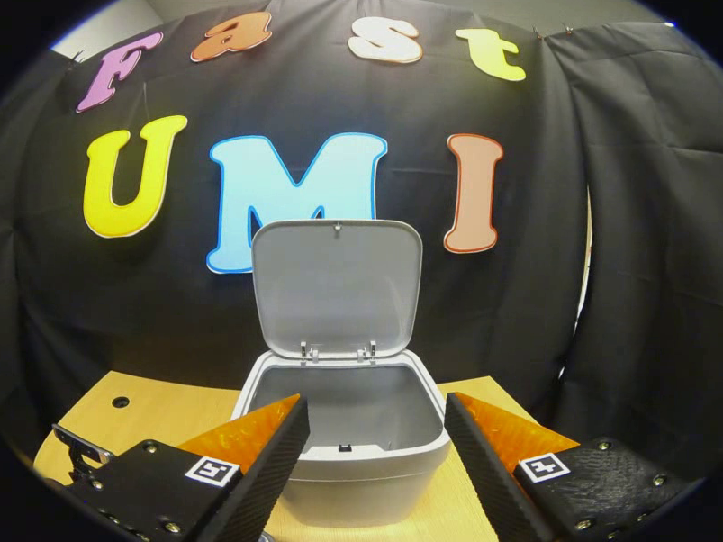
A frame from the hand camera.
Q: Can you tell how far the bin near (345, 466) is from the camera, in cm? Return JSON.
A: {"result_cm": 18.2}
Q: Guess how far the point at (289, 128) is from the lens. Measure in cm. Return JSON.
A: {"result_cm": 48.6}
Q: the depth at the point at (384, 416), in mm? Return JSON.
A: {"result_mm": 383}
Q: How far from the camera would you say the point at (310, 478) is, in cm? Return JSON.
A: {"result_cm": 18.7}
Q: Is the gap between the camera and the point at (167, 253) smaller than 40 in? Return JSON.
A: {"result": true}
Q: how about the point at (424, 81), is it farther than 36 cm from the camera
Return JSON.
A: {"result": true}
